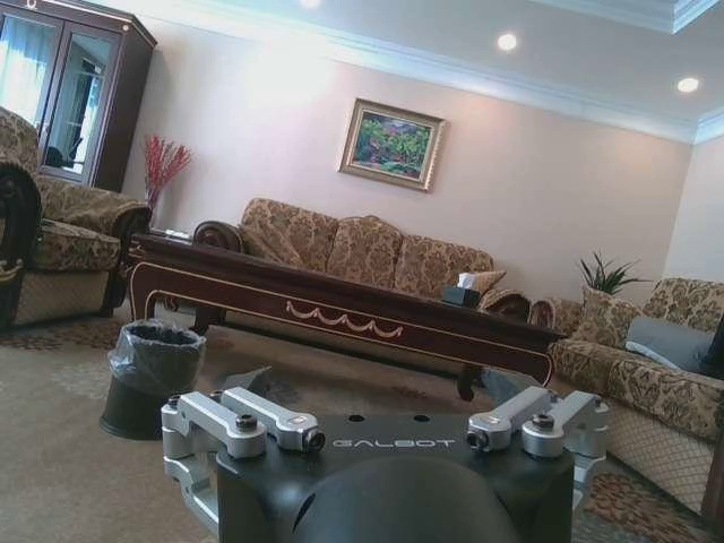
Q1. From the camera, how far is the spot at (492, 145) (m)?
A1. 3.85

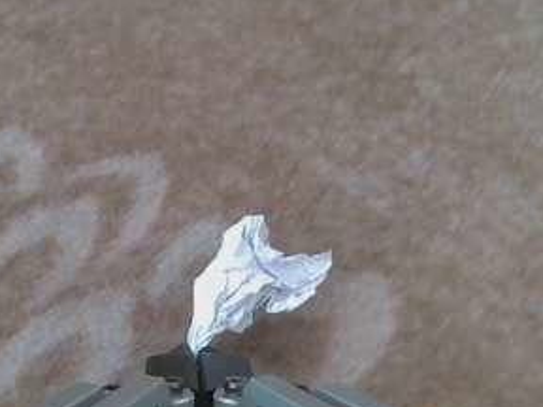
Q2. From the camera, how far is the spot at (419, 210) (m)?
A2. 0.28

